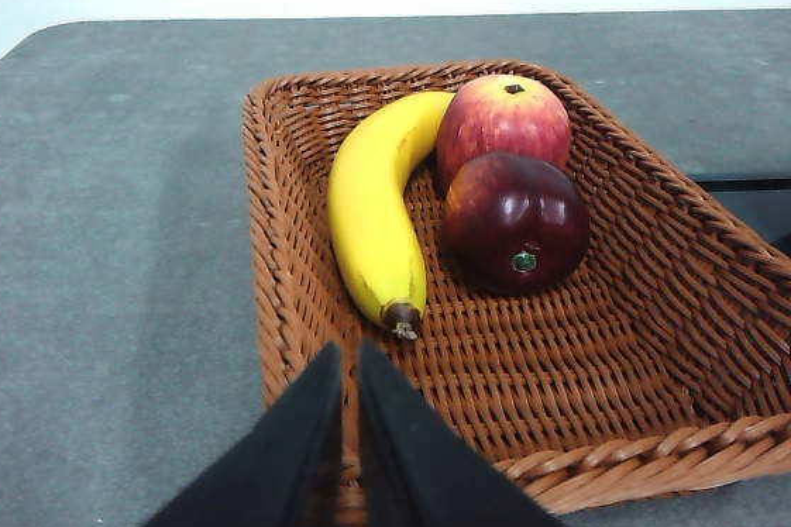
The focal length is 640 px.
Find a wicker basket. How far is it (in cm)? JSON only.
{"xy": [678, 292], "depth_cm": 26.4}
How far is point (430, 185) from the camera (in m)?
0.375
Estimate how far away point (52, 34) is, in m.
0.646
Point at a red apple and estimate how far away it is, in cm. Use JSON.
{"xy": [505, 121], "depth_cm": 31.5}
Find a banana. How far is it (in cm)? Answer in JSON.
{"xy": [375, 221], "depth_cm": 28.2}
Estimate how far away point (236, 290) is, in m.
0.314
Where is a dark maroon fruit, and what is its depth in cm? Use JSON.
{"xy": [516, 224], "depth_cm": 26.9}
